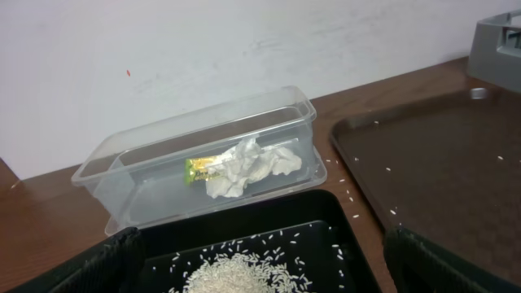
Relative to the gripper, how far over to the left or right is the brown tray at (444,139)? [cm] right by 26.2
how far in front of the tool tip is the white tissue, along the approach
[cm] Number only. 23.5
Tell me whether the jaws would still fall short of the brown tray once pushed 20cm along their axis. Return a boolean. true
Measure the sideways offset of the white tissue from the jaws. [cm] left by 2.0
